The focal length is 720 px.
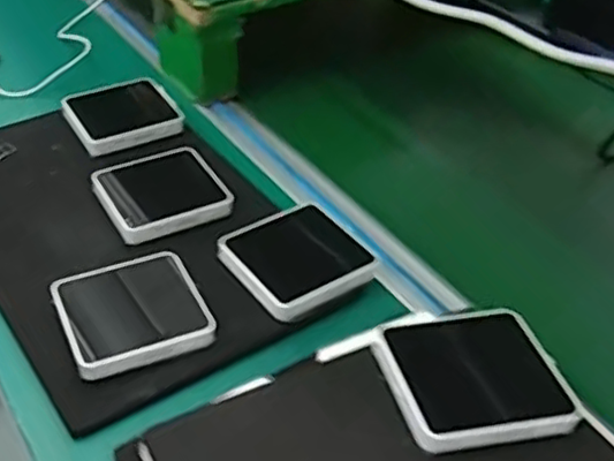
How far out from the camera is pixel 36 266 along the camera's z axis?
1.748 feet

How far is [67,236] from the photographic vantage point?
0.570 m

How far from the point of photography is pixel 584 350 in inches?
28.84

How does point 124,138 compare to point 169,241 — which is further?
point 124,138

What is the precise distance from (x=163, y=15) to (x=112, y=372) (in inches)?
16.38

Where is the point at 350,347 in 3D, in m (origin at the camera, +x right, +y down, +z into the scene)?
(0.027, 0.079, 0.494)

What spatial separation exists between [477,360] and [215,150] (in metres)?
0.298

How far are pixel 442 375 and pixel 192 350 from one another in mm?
177

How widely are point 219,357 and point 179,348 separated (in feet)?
0.106

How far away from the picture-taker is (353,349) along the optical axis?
1.612ft

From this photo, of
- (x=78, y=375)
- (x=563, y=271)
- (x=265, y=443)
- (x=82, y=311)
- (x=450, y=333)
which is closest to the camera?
(x=265, y=443)

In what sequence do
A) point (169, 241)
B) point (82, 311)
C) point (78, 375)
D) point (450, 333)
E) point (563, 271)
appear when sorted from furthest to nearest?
point (563, 271), point (450, 333), point (169, 241), point (82, 311), point (78, 375)

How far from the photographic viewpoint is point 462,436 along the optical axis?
0.428 meters

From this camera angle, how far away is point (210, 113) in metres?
0.729

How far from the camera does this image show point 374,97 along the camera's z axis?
0.814 meters

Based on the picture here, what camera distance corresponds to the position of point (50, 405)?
0.455m

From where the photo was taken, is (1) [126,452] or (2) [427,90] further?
(2) [427,90]

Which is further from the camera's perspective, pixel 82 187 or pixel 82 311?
pixel 82 187

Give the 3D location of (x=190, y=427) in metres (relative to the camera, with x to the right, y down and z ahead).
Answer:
(-0.070, 0.117, 0.419)

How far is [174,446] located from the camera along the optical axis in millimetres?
411

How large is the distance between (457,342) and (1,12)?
1619mm

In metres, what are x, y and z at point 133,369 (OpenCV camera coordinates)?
(-0.118, 0.095, 0.473)

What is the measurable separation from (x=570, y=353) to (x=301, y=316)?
32.4 cm
